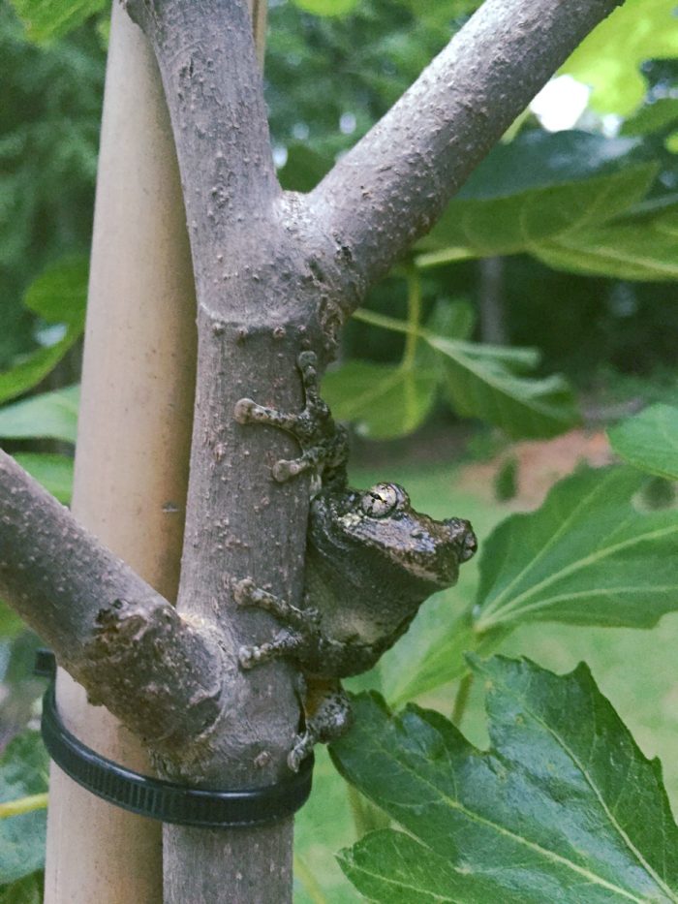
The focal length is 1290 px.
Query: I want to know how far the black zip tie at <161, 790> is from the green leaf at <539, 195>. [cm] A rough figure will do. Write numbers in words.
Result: Eighteen centimetres.
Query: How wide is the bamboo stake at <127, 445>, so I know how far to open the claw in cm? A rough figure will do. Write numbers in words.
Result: Two centimetres.
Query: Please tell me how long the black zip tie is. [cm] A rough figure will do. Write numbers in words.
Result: Four centimetres.
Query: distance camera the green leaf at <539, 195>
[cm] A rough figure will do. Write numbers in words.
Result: Thirty-two centimetres.
